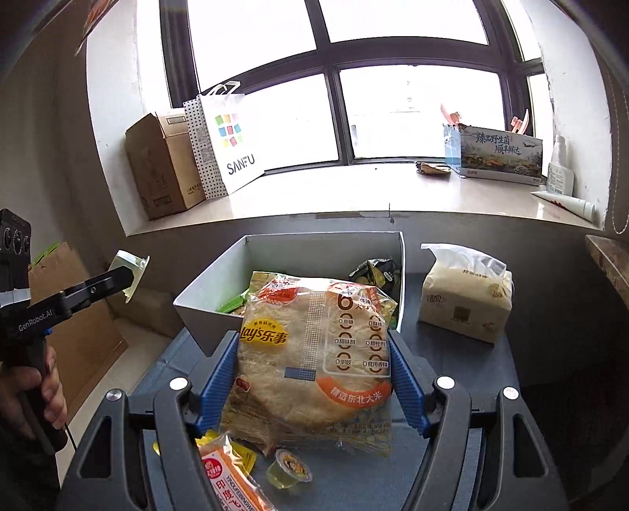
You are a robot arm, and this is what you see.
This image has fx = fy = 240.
camera distance the surface at (x=194, y=107) minus the surface at (x=378, y=331): 0.518 m.
estimated 3D distance, the surface at (x=194, y=107) to the surface at (x=378, y=331): 0.903 m.
depth reading for the surface at (x=306, y=129): 0.894 m.
depth reading for the surface at (x=460, y=263): 0.295 m.
